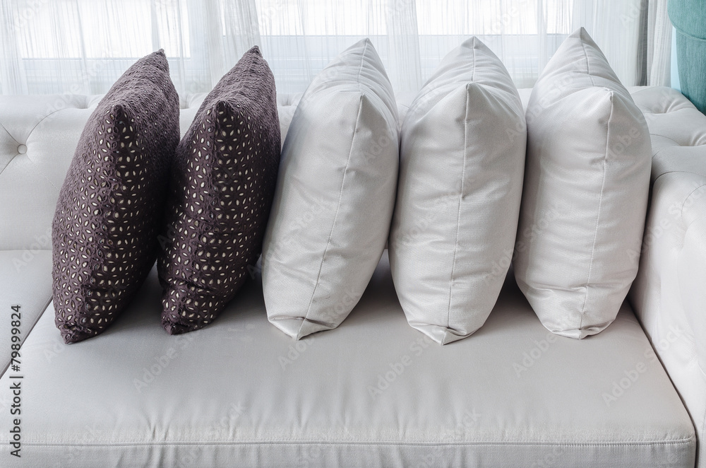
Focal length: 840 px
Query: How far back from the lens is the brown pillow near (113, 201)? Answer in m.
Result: 1.37m
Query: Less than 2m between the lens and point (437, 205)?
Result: yes
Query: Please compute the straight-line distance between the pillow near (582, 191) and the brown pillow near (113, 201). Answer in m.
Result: 0.78m
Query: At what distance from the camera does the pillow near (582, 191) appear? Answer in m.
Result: 1.40m
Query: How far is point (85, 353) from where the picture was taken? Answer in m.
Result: 1.46m
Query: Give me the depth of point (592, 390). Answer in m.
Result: 1.37m
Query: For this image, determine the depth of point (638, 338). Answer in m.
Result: 1.48m
